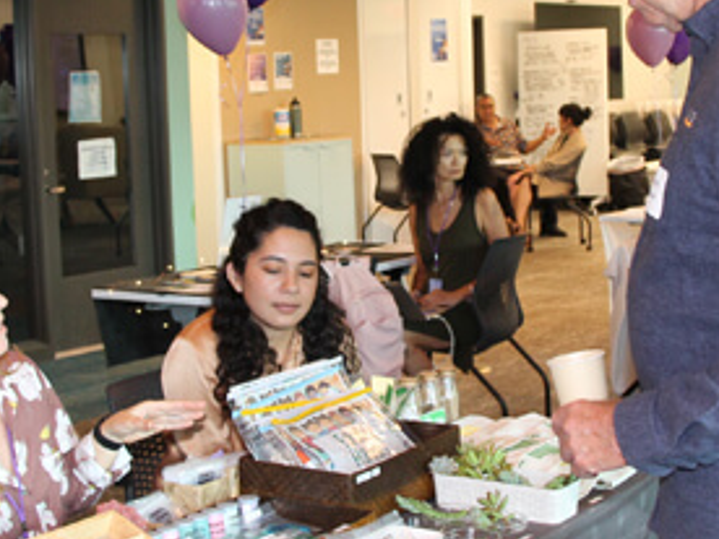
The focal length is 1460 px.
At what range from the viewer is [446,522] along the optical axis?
2.34 metres

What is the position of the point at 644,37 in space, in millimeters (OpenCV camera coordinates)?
(1812, -1472, 9223)

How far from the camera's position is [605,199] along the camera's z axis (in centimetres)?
1551

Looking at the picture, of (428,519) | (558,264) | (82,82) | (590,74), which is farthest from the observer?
(590,74)

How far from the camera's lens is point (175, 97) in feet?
30.2

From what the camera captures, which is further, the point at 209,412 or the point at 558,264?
the point at 558,264

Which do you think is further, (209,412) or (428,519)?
(209,412)

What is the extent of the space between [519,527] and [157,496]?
0.62 metres

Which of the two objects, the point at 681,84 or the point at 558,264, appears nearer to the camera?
the point at 558,264

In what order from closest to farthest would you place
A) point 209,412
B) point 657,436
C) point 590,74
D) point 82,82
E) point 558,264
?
point 657,436, point 209,412, point 82,82, point 558,264, point 590,74

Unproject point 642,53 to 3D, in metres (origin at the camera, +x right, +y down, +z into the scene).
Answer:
(1.85, -1.41, 9.49)

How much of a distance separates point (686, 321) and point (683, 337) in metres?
0.02

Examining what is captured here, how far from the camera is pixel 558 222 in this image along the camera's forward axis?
14.6 m

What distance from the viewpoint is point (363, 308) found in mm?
4200

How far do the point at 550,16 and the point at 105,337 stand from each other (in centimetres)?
1184

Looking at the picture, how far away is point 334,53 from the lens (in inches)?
486

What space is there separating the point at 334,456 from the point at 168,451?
88 centimetres

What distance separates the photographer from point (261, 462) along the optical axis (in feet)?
7.84

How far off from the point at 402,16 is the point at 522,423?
10763 mm

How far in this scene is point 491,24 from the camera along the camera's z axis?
16442mm

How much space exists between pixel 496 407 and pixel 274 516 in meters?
4.26

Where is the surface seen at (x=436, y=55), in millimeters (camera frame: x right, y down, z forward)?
(733, -2034, 13852)

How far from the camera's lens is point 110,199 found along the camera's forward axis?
9.04m
